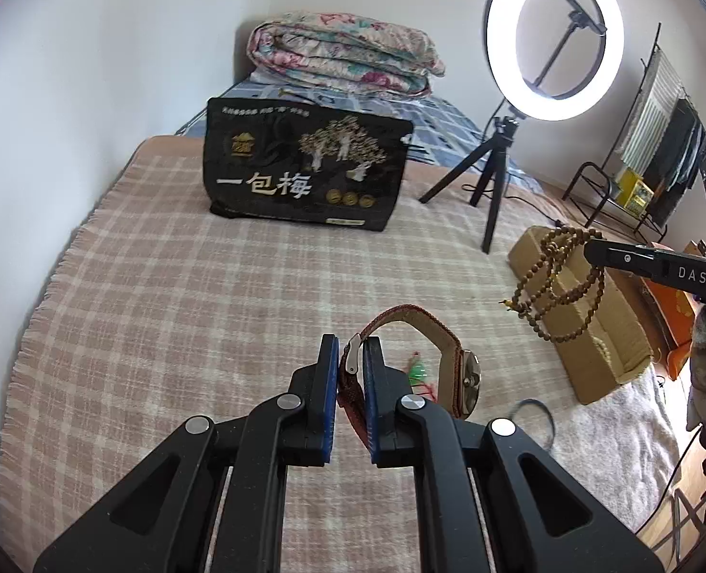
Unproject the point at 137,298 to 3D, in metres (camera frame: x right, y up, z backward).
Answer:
(-0.214, -0.015, -0.238)

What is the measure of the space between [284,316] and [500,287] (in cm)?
28.5

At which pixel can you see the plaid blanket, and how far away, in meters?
[165, 274], 0.265 meters

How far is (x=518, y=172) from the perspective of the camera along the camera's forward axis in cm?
78.3

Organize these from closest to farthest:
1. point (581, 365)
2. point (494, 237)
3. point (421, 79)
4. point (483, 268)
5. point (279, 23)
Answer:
point (581, 365) → point (483, 268) → point (494, 237) → point (279, 23) → point (421, 79)

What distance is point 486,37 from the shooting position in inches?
8.10

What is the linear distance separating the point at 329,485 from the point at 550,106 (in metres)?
0.50

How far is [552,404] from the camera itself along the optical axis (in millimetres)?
261

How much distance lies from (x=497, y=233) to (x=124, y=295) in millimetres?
541

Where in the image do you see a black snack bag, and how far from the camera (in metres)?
(304, 173), 0.325 metres

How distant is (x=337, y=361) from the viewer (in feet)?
0.36

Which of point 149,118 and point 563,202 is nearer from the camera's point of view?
point 149,118

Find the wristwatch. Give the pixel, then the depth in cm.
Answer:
(462, 379), 11.8 cm

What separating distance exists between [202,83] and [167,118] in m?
0.22

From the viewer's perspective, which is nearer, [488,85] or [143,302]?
[143,302]

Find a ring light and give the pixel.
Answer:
(555,39)

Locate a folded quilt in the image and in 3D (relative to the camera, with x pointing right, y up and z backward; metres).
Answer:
(343, 53), at (-0.032, 0.839, -0.825)

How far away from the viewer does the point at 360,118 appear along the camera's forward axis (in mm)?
282

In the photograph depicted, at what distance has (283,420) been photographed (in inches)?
2.90

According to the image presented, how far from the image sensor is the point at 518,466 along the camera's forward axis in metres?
0.05

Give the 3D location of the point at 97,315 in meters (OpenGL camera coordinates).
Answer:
(-0.253, -0.034, -0.211)

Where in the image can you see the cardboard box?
(601, 351)

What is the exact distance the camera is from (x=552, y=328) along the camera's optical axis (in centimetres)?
32.2
